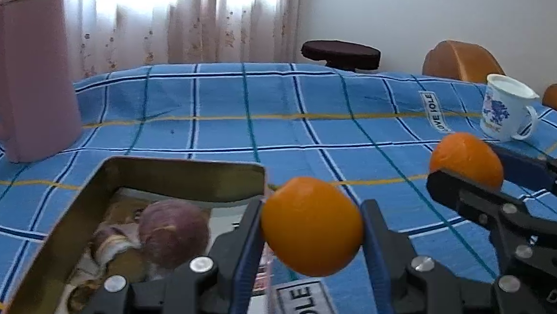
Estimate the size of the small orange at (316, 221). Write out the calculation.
True span ≈ 3.3 cm
Opposite edges: (279, 258), (344, 194)
Span in pixels = sqrt((344 - 279)^2 + (258 - 194)^2) = 91 px
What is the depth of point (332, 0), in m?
2.430
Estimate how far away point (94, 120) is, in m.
0.361
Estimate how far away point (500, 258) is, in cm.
8.9
